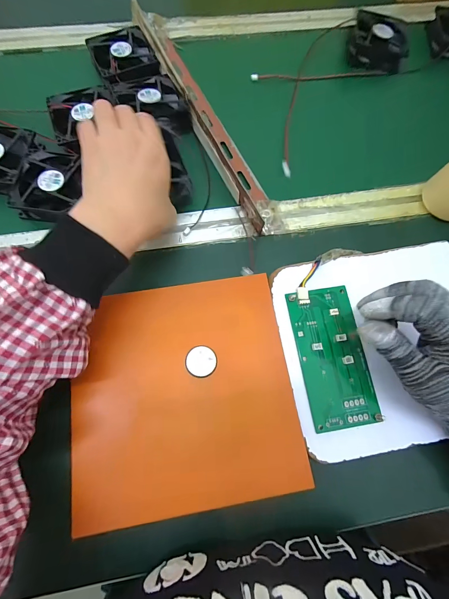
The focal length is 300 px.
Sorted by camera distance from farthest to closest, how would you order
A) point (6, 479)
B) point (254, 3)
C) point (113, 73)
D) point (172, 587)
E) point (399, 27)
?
point (254, 3) > point (399, 27) > point (113, 73) > point (6, 479) > point (172, 587)

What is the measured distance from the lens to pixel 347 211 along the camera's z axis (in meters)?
0.368

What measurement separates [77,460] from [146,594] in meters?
0.108

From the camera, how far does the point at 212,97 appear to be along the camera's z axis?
19.73 inches

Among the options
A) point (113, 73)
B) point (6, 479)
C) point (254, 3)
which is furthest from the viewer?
point (254, 3)

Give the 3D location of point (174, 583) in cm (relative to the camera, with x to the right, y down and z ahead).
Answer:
(-3.4, 18.9, 19.8)

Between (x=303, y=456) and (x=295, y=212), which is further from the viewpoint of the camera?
(x=295, y=212)

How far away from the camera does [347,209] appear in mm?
369

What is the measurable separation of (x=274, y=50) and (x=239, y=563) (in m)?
0.641

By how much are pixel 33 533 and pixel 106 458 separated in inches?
7.57

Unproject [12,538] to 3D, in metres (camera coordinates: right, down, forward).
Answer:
(-0.128, 0.145, 0.180)

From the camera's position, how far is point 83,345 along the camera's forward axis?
0.777 ft

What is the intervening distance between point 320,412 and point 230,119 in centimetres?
49.3

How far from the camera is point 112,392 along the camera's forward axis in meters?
0.270

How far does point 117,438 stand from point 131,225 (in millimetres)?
183

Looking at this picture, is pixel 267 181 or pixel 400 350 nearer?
pixel 400 350

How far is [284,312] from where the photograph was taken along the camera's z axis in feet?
1.001

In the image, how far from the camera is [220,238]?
0.350 m

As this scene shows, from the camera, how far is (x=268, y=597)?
0.606 feet

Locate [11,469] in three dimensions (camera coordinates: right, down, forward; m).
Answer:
(-0.158, 0.126, 0.221)

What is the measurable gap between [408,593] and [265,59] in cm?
64.5

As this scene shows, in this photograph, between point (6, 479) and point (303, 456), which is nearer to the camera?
point (6, 479)

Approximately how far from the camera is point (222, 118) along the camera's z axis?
0.520 meters
